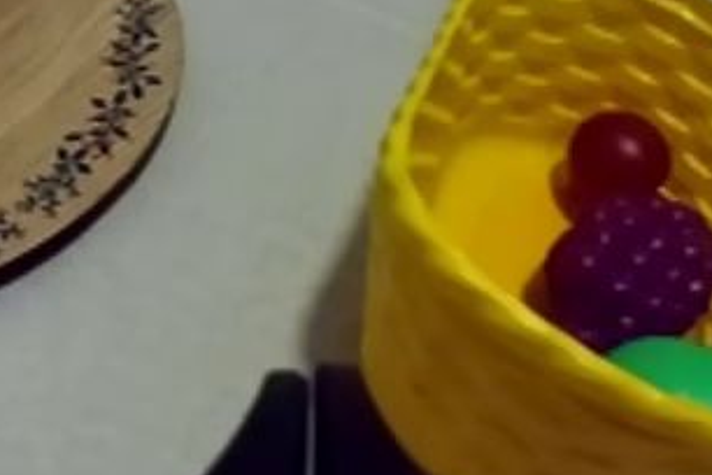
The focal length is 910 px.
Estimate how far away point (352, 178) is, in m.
0.382
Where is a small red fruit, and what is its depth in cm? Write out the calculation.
Position in the image: (617, 161)
Edges: (568, 157), (668, 157)
Size in pixels = 668 - 568 = 100 px
Actual size: about 4.5 cm
Distance = focal length * actual size / size in pixels = 910 * 4.5 / 100 = 41.0 cm
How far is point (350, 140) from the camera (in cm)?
39.7
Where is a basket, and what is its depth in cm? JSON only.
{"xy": [594, 457], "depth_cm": 23.3}
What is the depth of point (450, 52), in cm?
30.9
